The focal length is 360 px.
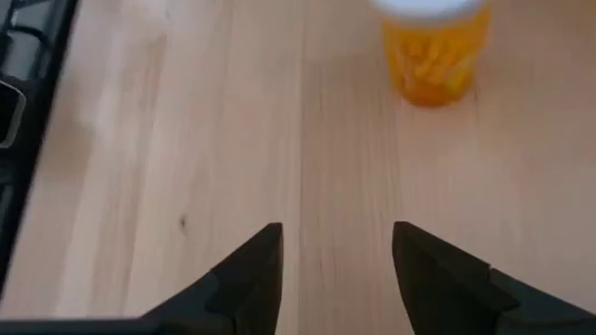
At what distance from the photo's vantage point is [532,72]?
0.153 m

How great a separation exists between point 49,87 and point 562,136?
0.308m

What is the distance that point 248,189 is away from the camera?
177mm

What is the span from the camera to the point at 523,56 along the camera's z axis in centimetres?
15.7

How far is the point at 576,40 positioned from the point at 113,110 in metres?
0.247

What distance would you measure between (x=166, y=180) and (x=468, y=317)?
167 millimetres

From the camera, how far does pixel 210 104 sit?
205 mm

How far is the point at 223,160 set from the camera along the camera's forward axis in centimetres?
18.8

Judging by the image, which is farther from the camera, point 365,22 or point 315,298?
point 365,22

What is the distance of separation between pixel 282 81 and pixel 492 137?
10.5cm

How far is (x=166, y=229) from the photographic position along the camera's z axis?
18.5cm

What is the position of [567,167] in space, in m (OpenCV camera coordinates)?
(0.104, 0.000, 0.136)

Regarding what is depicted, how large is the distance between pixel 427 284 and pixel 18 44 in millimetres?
332

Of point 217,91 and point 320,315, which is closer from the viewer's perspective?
point 320,315

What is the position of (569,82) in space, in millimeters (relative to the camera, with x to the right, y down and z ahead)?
(112, -35, 147)

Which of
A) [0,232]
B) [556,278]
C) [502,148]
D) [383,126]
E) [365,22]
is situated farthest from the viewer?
[0,232]

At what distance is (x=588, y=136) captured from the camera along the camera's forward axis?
0.137 m

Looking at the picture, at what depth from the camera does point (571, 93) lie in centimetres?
14.5

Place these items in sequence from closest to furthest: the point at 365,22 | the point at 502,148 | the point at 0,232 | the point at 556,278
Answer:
the point at 556,278, the point at 502,148, the point at 365,22, the point at 0,232

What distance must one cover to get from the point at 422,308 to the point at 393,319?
0.190ft

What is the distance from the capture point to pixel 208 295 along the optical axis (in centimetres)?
6.4

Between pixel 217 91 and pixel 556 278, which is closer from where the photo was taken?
pixel 556 278

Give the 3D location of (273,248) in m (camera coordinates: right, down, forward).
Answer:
(-0.006, 0.019, 0.085)
